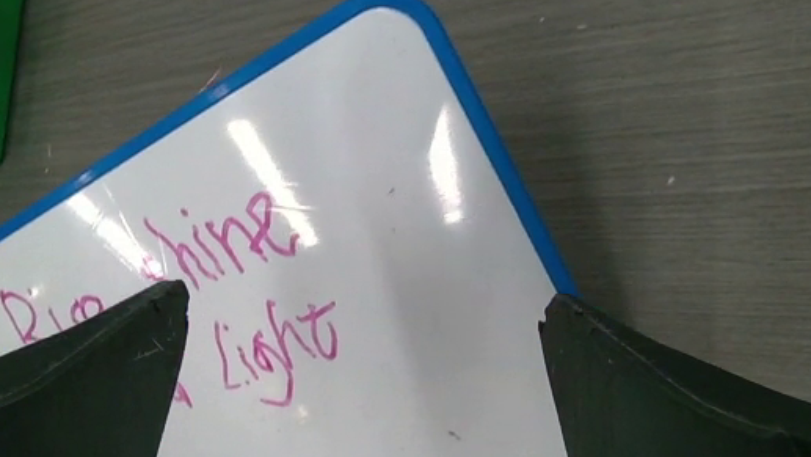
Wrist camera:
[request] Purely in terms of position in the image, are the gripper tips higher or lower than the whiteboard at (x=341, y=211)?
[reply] lower
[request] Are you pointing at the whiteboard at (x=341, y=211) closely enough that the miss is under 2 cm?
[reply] no
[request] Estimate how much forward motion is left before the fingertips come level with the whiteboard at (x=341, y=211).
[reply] 67 mm
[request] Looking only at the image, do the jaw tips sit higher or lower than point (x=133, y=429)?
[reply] higher
